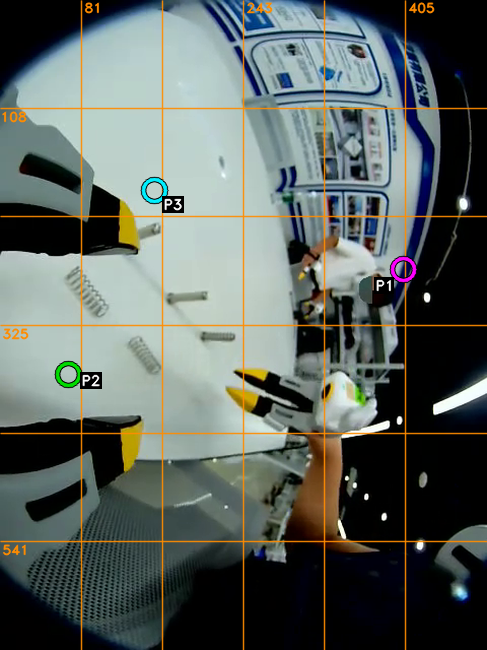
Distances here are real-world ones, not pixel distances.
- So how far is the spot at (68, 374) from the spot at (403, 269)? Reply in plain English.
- About 339.4 cm, straight-line.
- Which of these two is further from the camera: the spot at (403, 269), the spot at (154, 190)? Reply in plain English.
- It's the spot at (403, 269).
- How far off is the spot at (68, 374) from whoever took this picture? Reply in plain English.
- About 14.3 cm.
